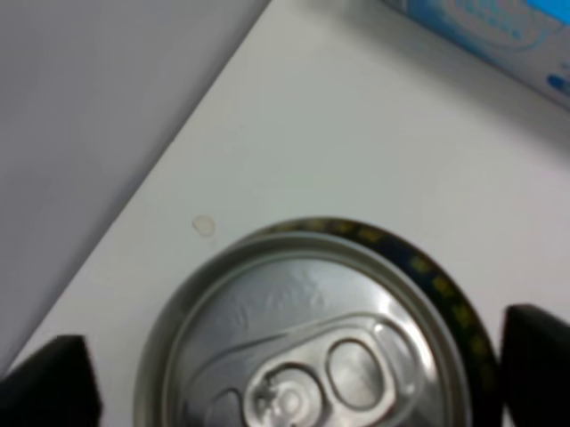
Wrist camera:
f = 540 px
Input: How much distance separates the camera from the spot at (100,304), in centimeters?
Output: Roughly 23.9 centimeters.
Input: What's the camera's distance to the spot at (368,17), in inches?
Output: 9.2 inches from the camera.
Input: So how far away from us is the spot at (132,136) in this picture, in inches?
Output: The camera is 9.1 inches from the spot at (132,136).
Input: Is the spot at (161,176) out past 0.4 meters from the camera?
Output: no
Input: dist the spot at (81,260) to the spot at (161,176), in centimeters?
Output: approx 5.4 centimeters
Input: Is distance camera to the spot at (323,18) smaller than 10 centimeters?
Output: no
